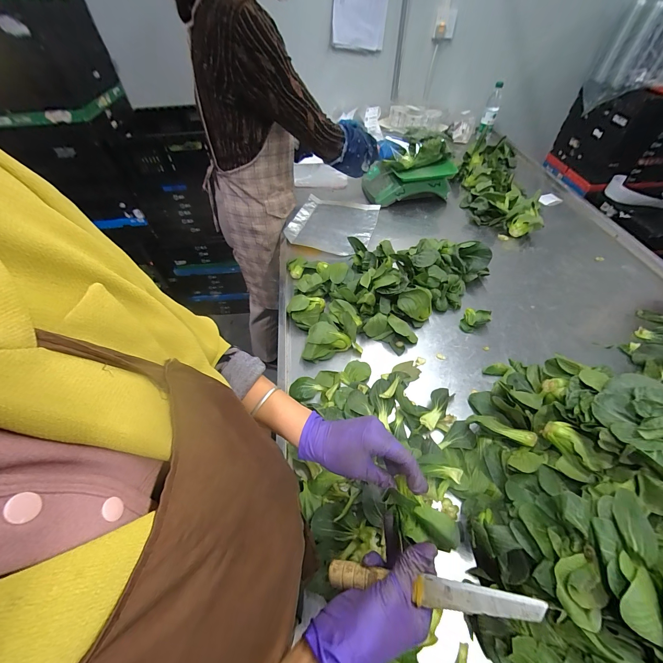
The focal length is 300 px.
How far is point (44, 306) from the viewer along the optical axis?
169 mm

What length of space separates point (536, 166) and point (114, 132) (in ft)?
5.631

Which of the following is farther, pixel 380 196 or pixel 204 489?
pixel 380 196

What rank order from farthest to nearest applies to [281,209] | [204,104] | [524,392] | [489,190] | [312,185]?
[312,185] > [489,190] > [281,209] > [204,104] > [524,392]

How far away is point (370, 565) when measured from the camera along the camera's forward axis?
12.87 inches

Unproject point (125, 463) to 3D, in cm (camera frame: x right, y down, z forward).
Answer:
(-12.0, 7.7, 17.4)

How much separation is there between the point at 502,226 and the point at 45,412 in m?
1.189

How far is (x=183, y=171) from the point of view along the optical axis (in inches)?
47.94

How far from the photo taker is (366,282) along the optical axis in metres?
0.726

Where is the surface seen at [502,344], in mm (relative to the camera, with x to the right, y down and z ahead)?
(402, 31, 708)

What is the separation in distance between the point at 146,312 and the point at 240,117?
0.708 meters

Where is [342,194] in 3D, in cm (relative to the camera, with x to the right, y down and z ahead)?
(4.2, -53.6, 117.5)

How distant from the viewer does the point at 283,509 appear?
0.962 feet

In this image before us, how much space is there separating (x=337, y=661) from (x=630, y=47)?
2217mm

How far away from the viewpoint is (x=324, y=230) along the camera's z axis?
1002mm

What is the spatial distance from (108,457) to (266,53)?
0.786 metres

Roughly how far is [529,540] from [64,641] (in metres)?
0.478

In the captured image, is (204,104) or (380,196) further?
(380,196)

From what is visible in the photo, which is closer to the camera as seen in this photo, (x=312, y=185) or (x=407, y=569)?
(x=407, y=569)

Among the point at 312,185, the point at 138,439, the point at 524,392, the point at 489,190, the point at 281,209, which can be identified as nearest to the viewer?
the point at 138,439

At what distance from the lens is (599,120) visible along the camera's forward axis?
1407 millimetres

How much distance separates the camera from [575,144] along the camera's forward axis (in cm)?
154.6

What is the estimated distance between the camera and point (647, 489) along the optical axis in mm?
372
